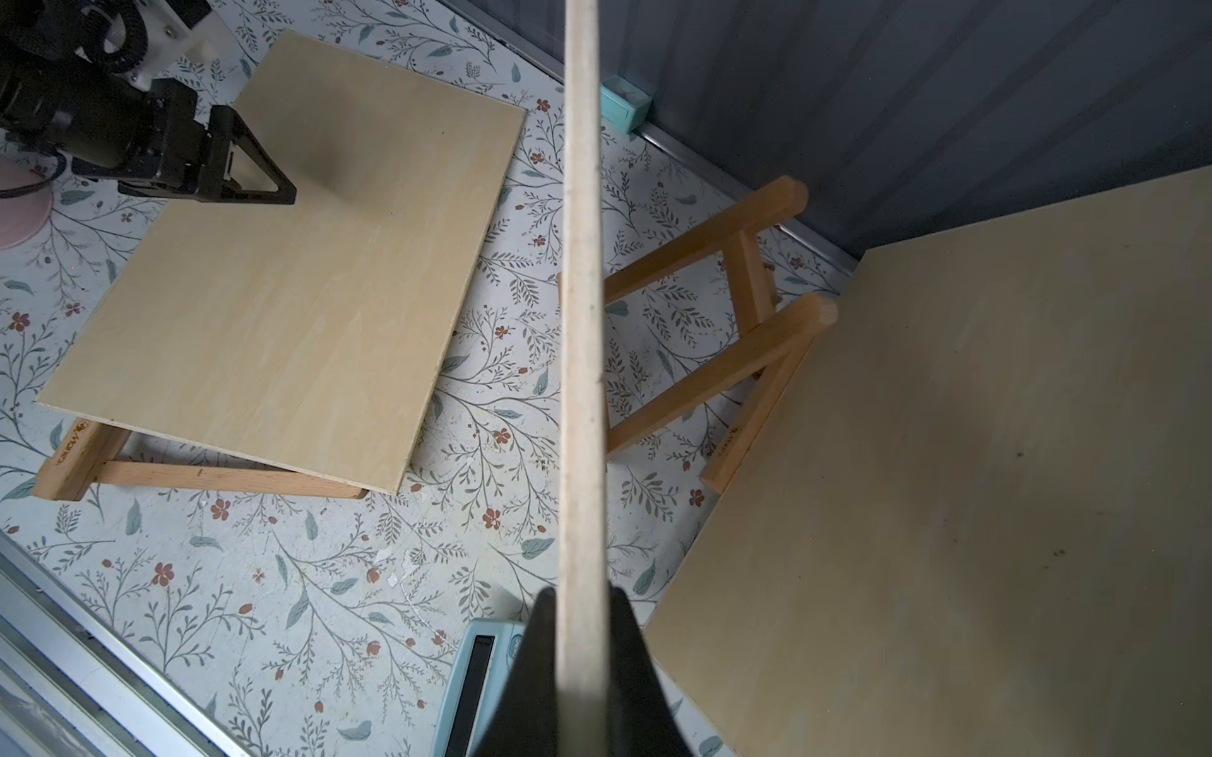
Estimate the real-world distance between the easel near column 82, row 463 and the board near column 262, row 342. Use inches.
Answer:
About 6.5 in.
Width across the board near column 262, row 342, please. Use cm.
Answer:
About 29.4 cm.
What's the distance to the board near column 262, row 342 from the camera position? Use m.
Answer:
About 0.389 m.
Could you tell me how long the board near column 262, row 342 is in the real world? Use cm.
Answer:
About 43.3 cm.
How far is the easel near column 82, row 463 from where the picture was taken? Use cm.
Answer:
About 35.8 cm.
